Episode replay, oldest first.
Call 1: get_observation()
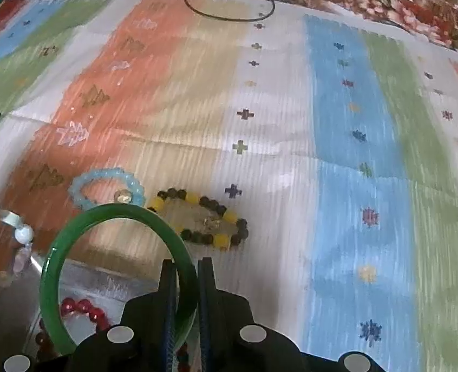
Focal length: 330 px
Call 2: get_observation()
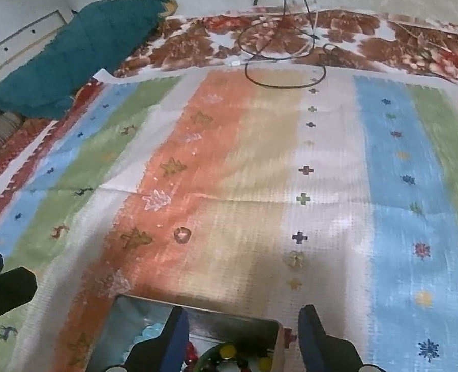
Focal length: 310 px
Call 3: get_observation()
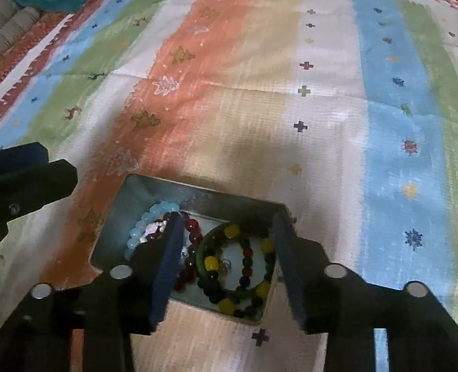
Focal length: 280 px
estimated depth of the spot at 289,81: 343 mm
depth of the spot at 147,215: 267 mm
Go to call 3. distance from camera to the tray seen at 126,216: 240 mm
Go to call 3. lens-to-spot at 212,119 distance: 328 mm
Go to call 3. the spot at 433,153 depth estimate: 270 mm
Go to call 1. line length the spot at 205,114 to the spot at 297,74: 159 mm
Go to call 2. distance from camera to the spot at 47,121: 696 mm
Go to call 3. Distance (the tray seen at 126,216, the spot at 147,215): 29 mm
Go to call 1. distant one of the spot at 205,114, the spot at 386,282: the spot at 205,114
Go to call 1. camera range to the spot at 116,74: 415 mm
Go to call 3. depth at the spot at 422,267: 218 mm
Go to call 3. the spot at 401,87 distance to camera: 318 mm
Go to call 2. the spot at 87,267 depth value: 337 mm
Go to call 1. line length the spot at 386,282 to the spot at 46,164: 356 mm
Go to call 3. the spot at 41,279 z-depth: 241 mm
